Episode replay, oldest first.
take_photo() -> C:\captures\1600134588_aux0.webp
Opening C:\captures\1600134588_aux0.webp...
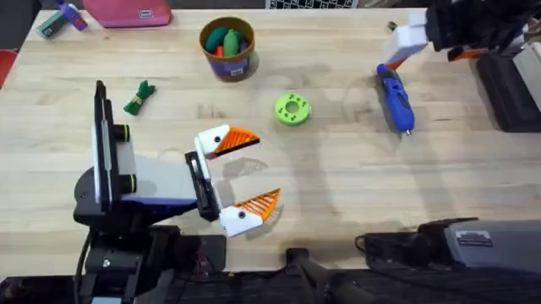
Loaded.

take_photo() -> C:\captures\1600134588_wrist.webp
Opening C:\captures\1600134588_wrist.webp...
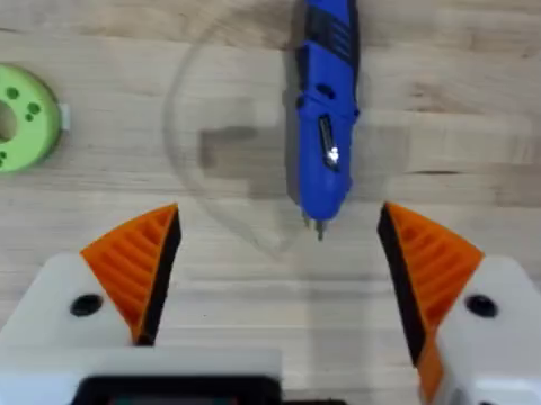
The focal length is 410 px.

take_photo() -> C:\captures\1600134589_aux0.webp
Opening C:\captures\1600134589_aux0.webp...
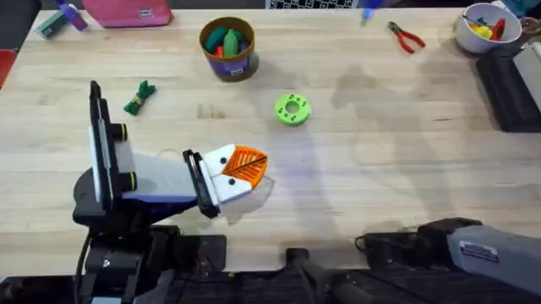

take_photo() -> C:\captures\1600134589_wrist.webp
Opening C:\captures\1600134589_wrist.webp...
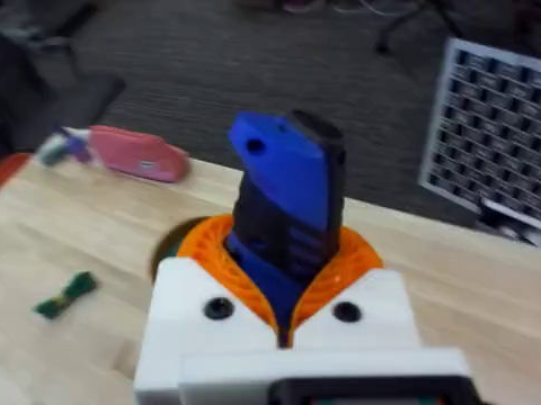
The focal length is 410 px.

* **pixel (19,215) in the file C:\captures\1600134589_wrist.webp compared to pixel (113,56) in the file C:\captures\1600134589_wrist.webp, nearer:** pixel (19,215) in the file C:\captures\1600134589_wrist.webp
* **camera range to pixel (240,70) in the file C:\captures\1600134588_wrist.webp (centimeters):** 36.0
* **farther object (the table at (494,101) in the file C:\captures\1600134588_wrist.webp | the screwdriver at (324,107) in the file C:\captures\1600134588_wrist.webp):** table
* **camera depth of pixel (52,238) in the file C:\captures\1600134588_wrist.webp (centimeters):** 39.2
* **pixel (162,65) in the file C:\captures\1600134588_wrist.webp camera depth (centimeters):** 35.4
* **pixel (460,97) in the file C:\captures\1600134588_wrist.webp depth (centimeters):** 38.5
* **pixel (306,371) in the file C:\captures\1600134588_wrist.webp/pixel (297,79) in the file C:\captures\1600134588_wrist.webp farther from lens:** pixel (306,371) in the file C:\captures\1600134588_wrist.webp
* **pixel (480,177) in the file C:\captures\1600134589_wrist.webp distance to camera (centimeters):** 157.8
